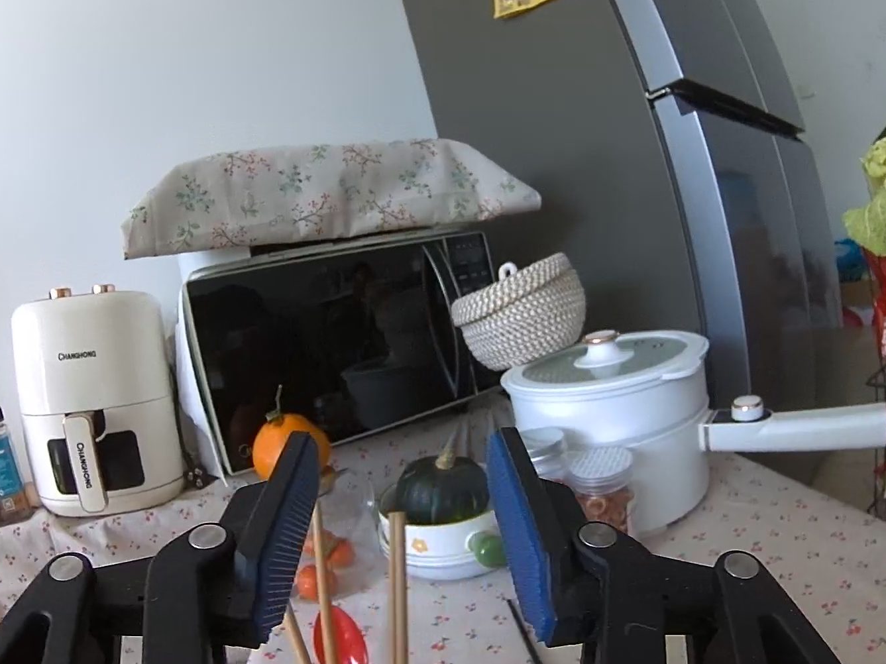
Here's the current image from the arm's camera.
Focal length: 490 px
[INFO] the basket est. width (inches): 6.3
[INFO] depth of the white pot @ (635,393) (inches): 15.9
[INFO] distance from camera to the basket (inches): 21.6
